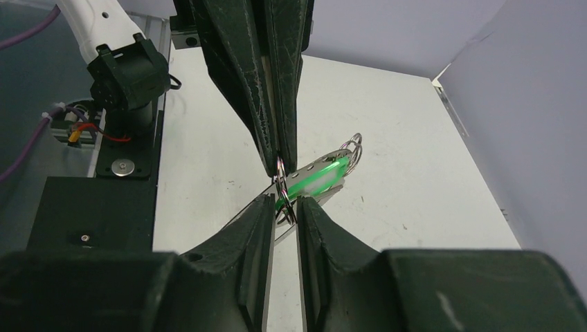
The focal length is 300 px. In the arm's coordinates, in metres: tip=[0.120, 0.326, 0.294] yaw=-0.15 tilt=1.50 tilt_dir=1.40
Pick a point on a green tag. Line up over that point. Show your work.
Green tag: at (312, 186)
Spot straight below the gripper: (285, 202)
Offset right in the picture: about 0.015 m
Offset up in the picture: about 0.012 m
Picture right, in the arm's axes = (cos(yaw), sin(yaw)) = (cos(-0.15), sin(-0.15)) = (0.989, -0.149)
Picture up, in the arm's axes = (-sin(yaw), cos(yaw)) = (0.149, 0.989)
Move = offset right * picture right + offset up * picture up = 0.015 * (0.989, -0.149) + 0.012 * (0.149, 0.989) = (0.017, 0.010) m
Goal = tip + move = (0.120, 0.326) + (0.017, 0.010) = (0.137, 0.336) m
Length of the move = sqrt(0.017^2 + 0.010^2) = 0.01972 m
Already lined up (within 0.02 m)? 0.01972 < 0.02, so yes
